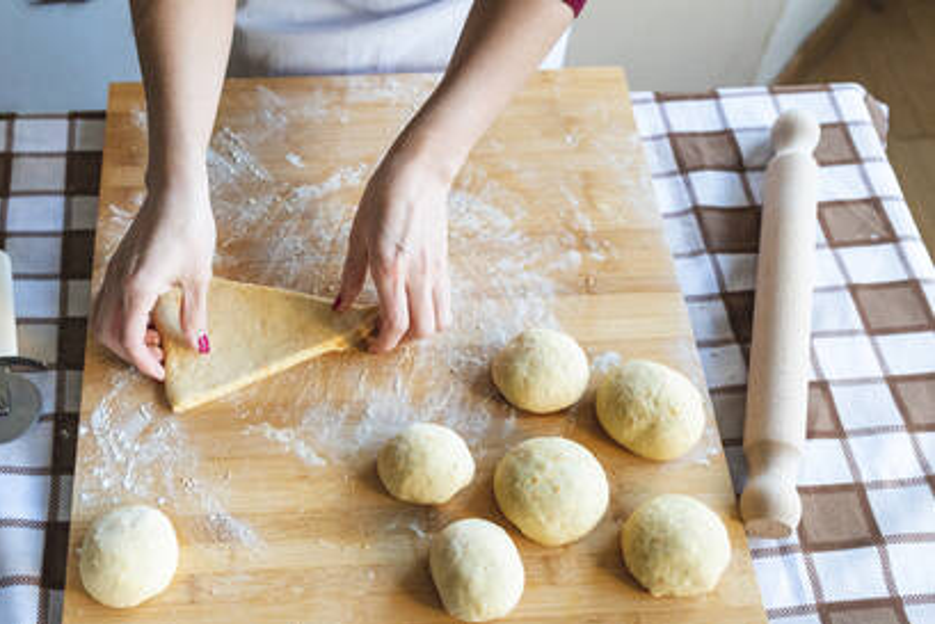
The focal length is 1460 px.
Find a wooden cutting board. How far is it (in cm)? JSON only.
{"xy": [334, 412], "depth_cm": 120.4}
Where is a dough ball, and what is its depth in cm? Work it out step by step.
Position in the image: (552, 490)
Edge pixels: (499, 462), (602, 515)
Size in pixels = sqrt((602 - 499)^2 + (515 - 462)^2) = 116 px
Physical size ≈ 8.9 cm
Distance = focal length * physical size / size in pixels = 1460 * 8.9 / 116 = 112.0 cm
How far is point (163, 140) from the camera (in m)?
1.20
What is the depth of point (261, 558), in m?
1.13
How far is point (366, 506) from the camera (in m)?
1.15
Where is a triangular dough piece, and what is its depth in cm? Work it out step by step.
Position in the image: (250, 339)
Edge pixels: (165, 357), (376, 309)
Size in pixels = sqrt((376 - 165)^2 + (357 - 309)^2) = 216 px
Physical size ≈ 18.1 cm
Distance = focal length * physical size / size in pixels = 1460 * 18.1 / 216 = 122.3 cm
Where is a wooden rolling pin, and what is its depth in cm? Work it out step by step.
Position in the image: (782, 330)
Edge pixels: (769, 536), (796, 110)
Size in pixels = sqrt((796 - 769)^2 + (536 - 110)^2) = 427 px
Physical size ≈ 35.2 cm
Distance = focal length * physical size / size in pixels = 1460 * 35.2 / 427 = 120.4 cm
